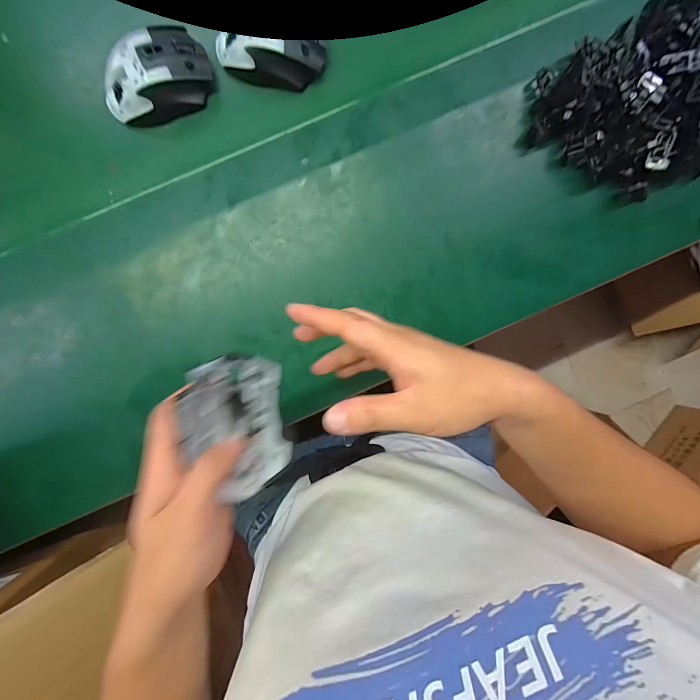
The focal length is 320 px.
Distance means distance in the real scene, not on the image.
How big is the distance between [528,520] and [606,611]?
0.260 ft

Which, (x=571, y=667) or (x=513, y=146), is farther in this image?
(x=513, y=146)

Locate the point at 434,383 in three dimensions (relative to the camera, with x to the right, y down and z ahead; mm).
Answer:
(58, 23, 219)

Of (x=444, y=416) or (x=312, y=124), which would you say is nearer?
(x=444, y=416)

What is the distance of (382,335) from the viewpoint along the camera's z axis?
233 millimetres

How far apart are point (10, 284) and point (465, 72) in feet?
1.78

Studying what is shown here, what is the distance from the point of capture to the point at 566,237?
38.2 centimetres

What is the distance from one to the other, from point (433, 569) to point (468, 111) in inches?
17.62

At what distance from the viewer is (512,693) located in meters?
0.16

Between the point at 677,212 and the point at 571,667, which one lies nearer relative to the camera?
the point at 571,667

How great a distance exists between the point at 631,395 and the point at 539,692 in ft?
4.19

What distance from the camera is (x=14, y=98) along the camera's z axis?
0.88 m

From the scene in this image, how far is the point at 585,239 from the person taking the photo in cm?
38.2

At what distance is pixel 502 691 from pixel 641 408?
139.2 cm

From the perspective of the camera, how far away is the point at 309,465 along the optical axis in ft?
1.39

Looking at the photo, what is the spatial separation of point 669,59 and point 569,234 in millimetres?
180

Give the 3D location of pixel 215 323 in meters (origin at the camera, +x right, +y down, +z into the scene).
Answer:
(-0.155, -0.031, 0.367)

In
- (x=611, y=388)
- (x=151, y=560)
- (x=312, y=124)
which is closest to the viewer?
(x=151, y=560)

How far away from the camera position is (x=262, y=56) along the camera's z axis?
1.069 ft

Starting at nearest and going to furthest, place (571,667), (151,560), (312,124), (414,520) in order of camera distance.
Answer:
(571,667), (151,560), (414,520), (312,124)

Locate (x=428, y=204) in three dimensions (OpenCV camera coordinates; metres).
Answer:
(0.089, -0.166, 0.362)

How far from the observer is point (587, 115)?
33.5 cm

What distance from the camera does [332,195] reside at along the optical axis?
35.8 centimetres
